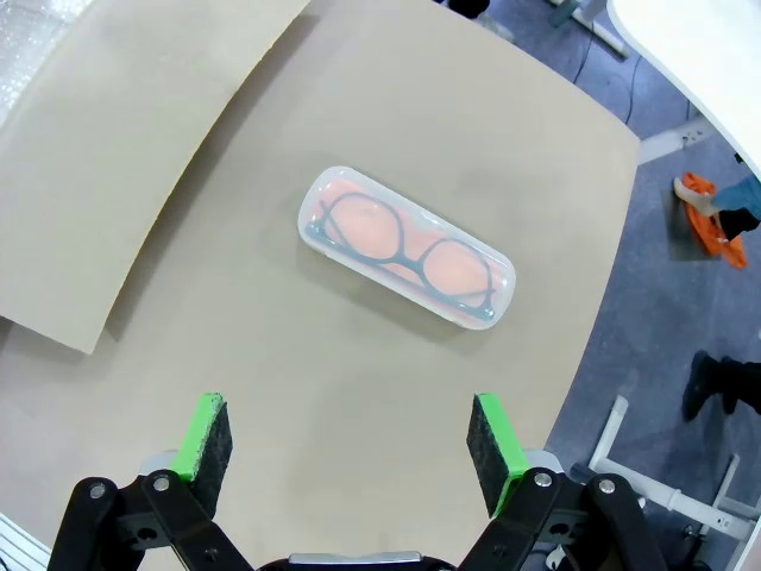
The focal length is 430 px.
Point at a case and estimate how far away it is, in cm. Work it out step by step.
Position in the image: (404, 246)
Opposite edges: (307, 195), (509, 303)
Size in the image = sqrt((509 - 307)^2 + (303 - 195)^2) = 229 px
True size: about 16.1 cm
Distance = focal length * true size / size in the image = 430 * 16.1 / 229 = 30.2 cm
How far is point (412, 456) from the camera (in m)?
0.315
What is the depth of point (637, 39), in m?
0.397
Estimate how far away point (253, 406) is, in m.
0.294
